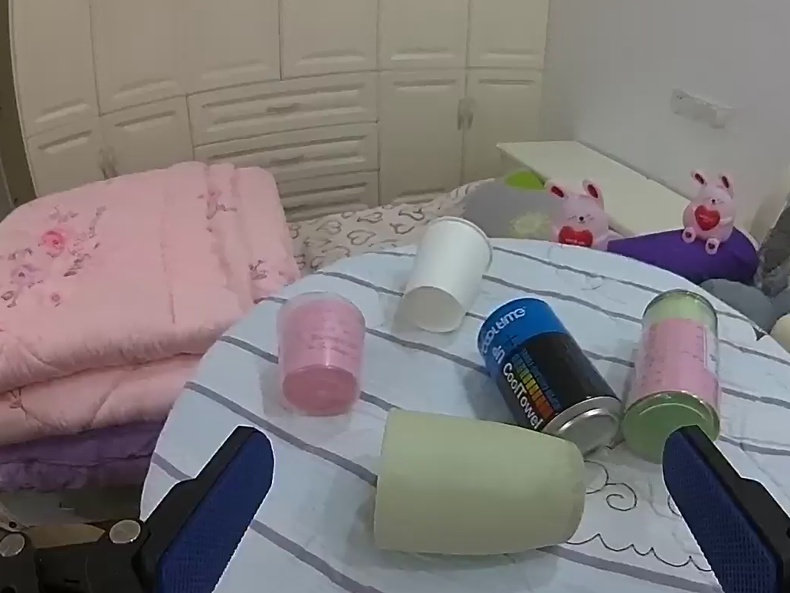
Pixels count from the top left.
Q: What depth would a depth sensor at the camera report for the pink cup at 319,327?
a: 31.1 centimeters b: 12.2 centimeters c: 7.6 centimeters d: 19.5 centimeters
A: a: 31.1 centimeters
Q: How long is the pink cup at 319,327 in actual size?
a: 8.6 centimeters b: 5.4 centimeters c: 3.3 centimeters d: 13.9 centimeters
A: a: 8.6 centimeters
